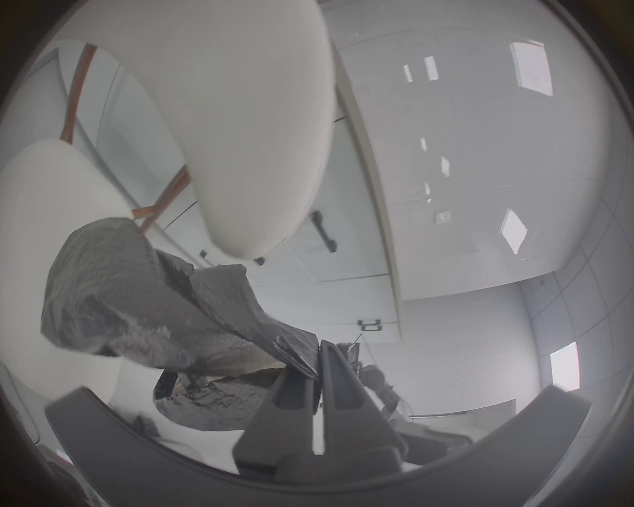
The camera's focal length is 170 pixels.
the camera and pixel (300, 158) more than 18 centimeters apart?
No.
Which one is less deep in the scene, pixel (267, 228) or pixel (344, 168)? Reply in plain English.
I'd say pixel (267, 228).
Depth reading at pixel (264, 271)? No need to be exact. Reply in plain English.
Looks like 55 centimeters.
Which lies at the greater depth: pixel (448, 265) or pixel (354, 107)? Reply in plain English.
pixel (448, 265)
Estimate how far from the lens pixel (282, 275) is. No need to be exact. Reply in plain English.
It's roughly 55 centimeters from the lens.
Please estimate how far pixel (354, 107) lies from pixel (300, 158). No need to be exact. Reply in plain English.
My estimate is 14 centimeters.
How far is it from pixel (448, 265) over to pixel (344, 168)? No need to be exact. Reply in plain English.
roughly 138 centimeters
